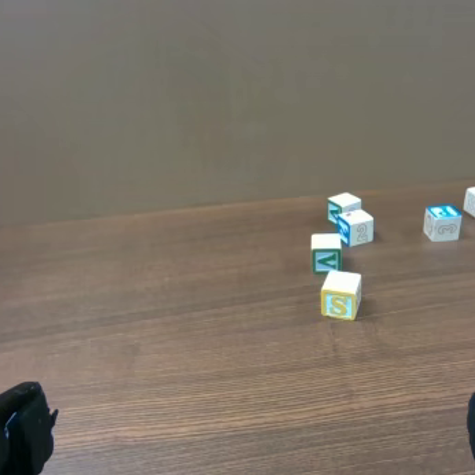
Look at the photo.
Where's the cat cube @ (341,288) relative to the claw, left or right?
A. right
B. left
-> A.
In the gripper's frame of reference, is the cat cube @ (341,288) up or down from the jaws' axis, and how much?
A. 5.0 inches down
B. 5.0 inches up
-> A.
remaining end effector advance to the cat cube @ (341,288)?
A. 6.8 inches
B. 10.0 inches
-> B.
